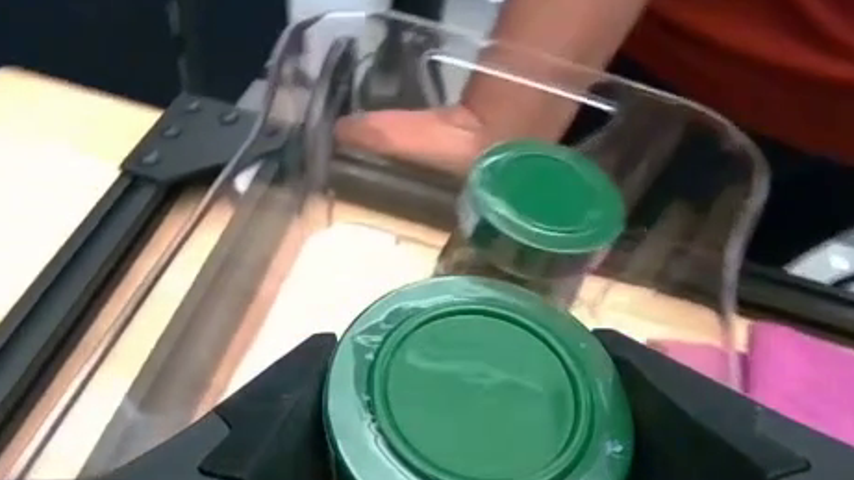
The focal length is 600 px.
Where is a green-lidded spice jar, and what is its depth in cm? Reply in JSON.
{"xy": [540, 206], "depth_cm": 17.3}
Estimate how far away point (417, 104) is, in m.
0.256
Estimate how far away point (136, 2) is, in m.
1.048
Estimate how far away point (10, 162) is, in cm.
29.6
